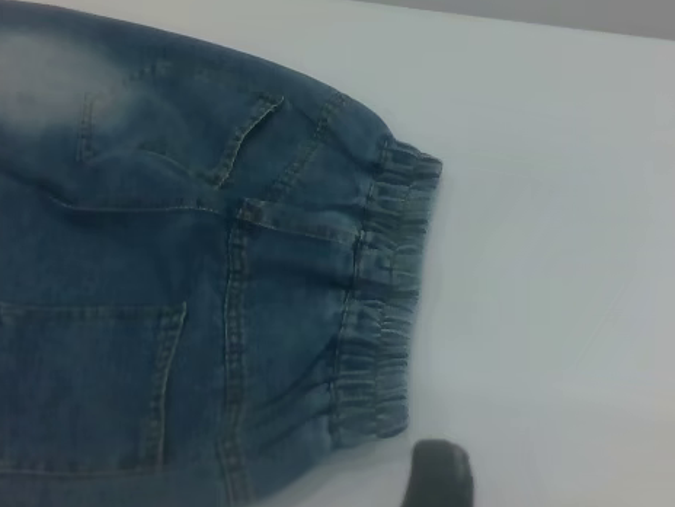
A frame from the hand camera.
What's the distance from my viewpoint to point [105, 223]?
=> 55.5 centimeters
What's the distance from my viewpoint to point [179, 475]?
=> 46.5 centimeters
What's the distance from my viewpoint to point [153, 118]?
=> 62.4 centimeters
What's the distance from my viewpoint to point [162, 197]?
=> 56.5 centimeters
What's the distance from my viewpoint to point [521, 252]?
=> 59.0 centimeters
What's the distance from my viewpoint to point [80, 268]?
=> 53.1 centimeters
